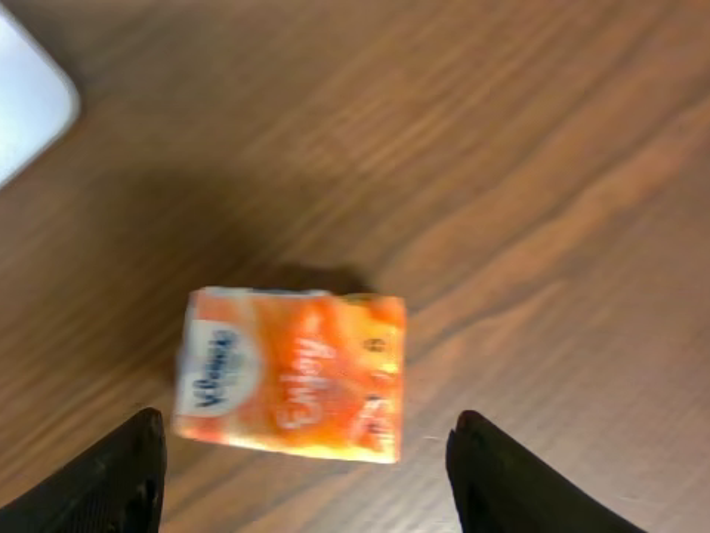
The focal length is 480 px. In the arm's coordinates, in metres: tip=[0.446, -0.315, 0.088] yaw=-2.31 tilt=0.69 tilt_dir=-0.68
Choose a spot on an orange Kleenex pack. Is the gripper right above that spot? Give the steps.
Orange Kleenex pack: pixel (289, 375)
Where the gripper would land: (309, 417)
Gap right in the picture: about -0.006 m
Gap up in the picture: about 0.013 m
Picture right, in the arm's axes = (cos(yaw), sin(yaw)) = (cos(-2.31), sin(-2.31)) = (-0.674, -0.739)
Picture up, in the arm's axes = (-sin(yaw), cos(yaw)) = (0.739, -0.674)
Move = gap right * picture right + gap up * picture up = -0.006 * (-0.674, -0.739) + 0.013 * (0.739, -0.674) = (0.014, -0.004) m
New position = tip + move = (0.446, -0.315) + (0.014, -0.004) = (0.460, -0.319) m
Distance to move = sqrt(0.014^2 + (-0.004)^2) = 0.015 m
Lined up (within 0.02 m)? 0.015 < 0.02, so yes
